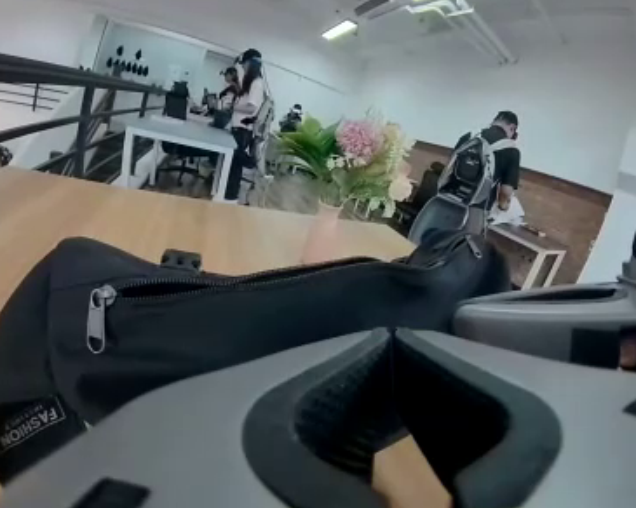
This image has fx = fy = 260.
true distance the spot at pixel (x=544, y=190) to the spot at pixel (x=574, y=91): 1.22 m
depth reading for the table at (x=525, y=233): 2.03 m
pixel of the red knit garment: Red knit garment not found
